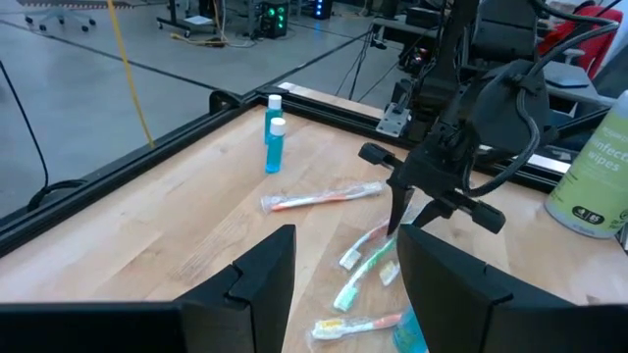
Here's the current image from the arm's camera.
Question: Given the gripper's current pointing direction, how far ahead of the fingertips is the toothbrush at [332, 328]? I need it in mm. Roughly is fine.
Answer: 155

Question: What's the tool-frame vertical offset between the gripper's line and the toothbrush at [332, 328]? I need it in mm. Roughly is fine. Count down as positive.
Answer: +198

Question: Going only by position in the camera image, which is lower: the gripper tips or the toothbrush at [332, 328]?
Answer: the toothbrush at [332, 328]

